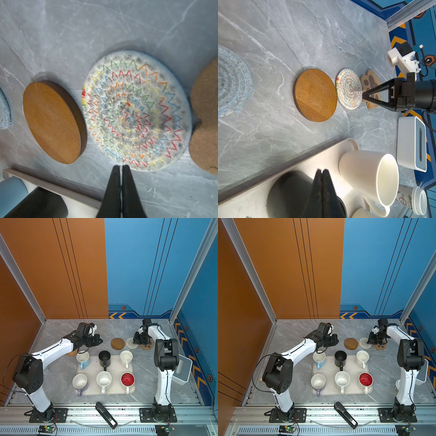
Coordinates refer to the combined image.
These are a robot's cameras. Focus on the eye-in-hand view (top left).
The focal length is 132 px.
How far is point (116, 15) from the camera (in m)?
0.103
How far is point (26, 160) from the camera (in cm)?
27.5
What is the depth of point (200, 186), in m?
0.111
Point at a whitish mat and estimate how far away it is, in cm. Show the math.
Pixel: (136, 113)
Edges: (121, 50), (152, 171)
Size in pixels = sqrt((152 - 121)^2 + (171 - 50)^2) = 125 px
Actual size: about 10.4 cm
Depth = focal length * actual size / size in pixels = 132 * 10.4 / 125 = 11.0 cm
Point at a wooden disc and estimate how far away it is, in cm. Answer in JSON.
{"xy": [53, 121], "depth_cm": 16.4}
